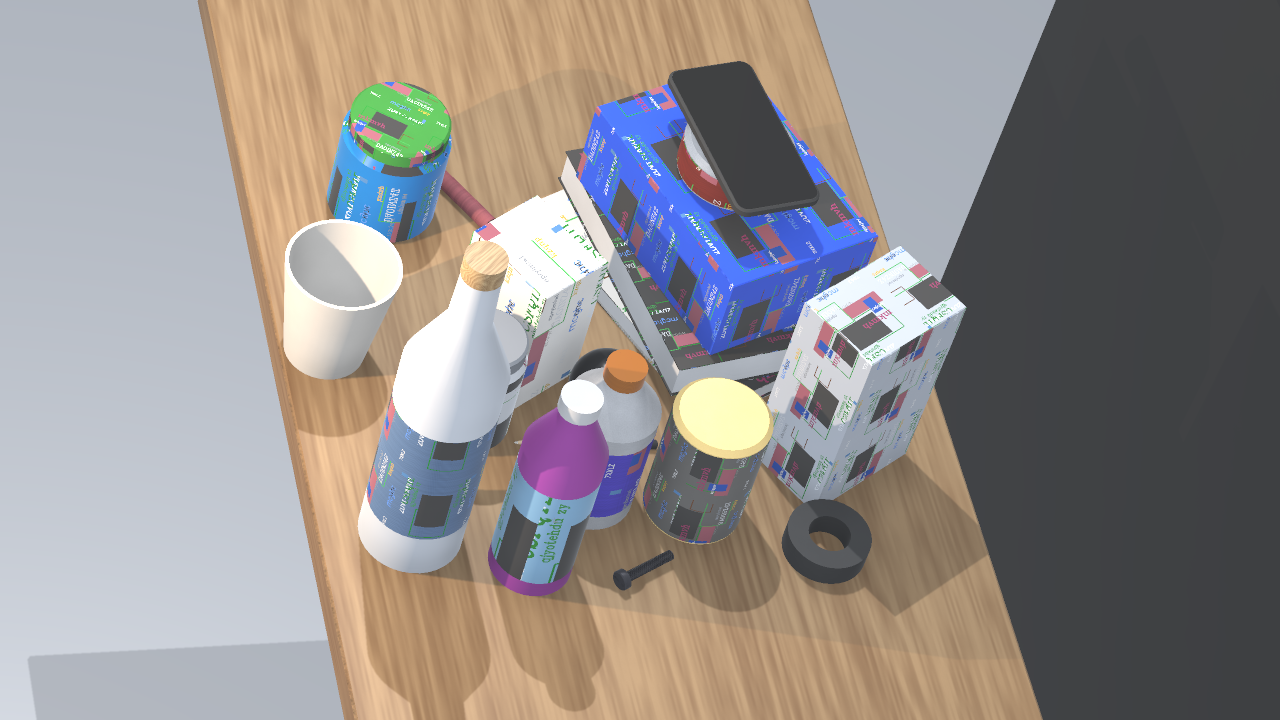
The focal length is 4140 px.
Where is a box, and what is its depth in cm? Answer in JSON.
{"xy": [859, 375], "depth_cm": 294.8}
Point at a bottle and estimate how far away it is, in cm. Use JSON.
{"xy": [551, 494], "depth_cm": 286.9}
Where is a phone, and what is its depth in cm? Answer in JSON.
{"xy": [743, 139], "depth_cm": 305.2}
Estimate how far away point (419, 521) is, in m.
2.901
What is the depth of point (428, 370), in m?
2.801
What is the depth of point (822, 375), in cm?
298.0
